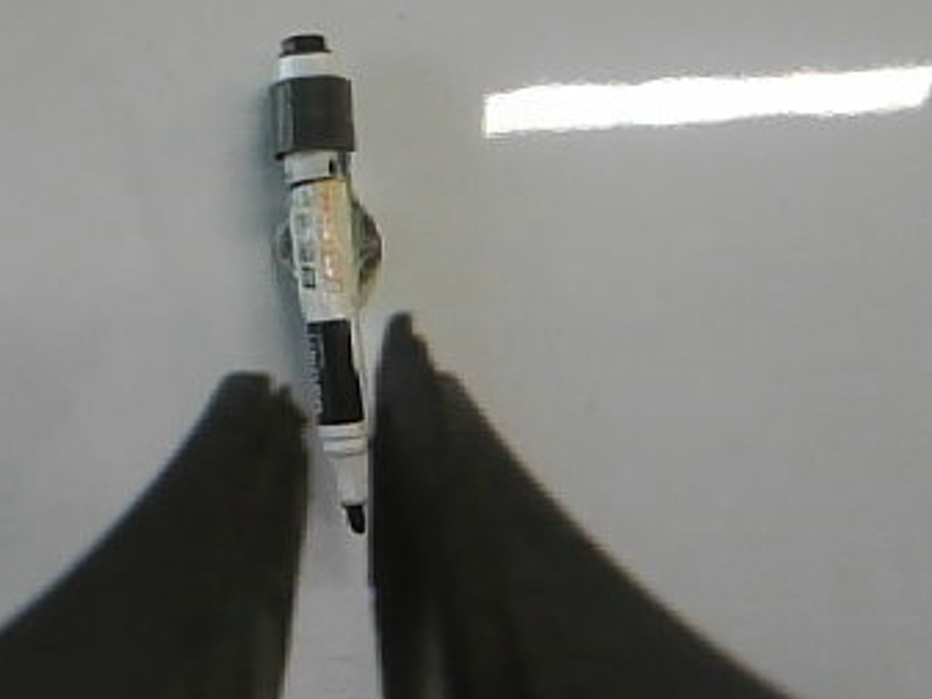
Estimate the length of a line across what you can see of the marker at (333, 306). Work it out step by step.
Real span ≈ 13.6 cm
Edges: (316, 33), (347, 518)
Span in the image = √((347 - 316)² + (518 - 33)²) = 486 px
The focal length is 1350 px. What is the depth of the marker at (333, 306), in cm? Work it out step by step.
Depth = focal length · real span / span in the image = 1350 · 13.6 / 486 = 37.8 cm
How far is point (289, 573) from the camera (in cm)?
10.9
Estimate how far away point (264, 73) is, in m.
0.402
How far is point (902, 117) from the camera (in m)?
0.393
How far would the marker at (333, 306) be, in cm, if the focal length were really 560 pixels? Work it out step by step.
Depth = focal length · real span / span in the image = 560 · 13.6 / 486 = 15.7 cm
